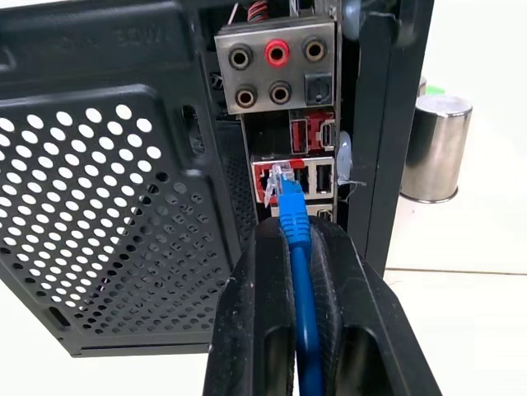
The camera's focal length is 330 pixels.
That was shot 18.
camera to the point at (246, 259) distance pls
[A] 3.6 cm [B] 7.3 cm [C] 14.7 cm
[B]
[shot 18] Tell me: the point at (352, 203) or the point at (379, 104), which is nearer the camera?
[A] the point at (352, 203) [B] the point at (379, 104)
[B]
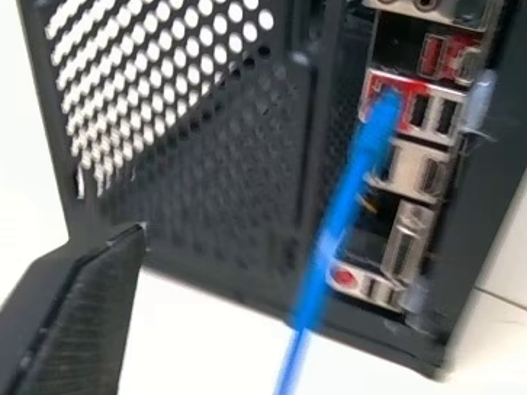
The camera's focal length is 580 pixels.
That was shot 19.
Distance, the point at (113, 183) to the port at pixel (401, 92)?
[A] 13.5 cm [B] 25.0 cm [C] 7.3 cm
[A]
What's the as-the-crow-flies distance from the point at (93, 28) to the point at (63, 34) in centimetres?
1.5 cm
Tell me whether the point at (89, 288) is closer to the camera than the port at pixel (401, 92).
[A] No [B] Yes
[B]
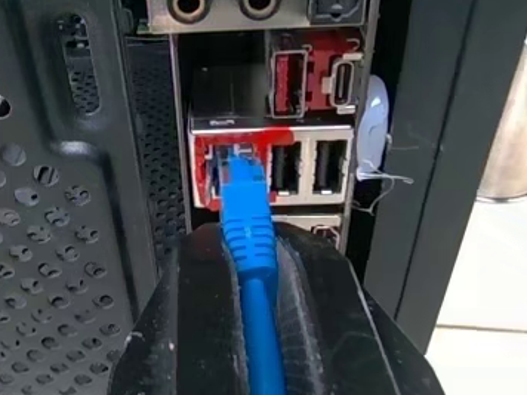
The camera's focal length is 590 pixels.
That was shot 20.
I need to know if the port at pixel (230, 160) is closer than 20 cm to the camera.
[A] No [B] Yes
[B]
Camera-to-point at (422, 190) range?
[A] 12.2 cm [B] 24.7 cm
[A]
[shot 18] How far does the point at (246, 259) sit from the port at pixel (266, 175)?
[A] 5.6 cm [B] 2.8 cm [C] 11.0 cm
[A]
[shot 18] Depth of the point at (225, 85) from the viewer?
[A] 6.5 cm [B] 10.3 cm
[B]
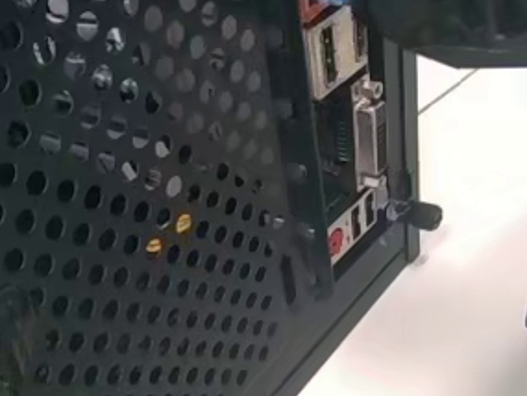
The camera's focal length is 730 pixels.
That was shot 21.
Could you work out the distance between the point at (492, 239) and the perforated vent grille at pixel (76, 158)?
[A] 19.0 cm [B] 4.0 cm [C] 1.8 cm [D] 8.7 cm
[A]
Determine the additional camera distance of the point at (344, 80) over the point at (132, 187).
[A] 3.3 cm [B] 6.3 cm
[B]
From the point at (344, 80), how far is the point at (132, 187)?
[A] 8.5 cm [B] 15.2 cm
[A]
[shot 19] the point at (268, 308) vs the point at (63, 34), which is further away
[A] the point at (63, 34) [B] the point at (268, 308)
[B]
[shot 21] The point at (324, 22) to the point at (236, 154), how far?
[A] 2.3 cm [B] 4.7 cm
[B]
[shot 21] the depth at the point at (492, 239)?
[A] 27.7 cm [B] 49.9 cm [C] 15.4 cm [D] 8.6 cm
[A]
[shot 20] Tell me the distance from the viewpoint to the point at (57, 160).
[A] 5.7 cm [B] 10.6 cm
[B]
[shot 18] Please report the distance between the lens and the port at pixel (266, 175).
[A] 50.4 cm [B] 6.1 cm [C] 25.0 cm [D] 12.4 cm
[D]
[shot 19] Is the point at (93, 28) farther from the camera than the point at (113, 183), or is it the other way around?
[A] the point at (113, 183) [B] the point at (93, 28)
[A]
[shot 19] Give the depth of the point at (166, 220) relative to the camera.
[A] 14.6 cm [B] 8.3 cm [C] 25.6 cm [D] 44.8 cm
[C]
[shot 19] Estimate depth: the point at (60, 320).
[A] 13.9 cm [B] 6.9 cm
[B]
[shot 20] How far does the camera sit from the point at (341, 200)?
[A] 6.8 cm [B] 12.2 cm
[B]
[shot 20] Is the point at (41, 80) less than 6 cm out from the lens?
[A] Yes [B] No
[B]
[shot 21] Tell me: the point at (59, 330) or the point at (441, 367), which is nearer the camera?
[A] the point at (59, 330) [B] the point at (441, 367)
[A]
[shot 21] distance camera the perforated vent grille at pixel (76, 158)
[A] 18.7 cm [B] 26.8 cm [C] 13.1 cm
[C]
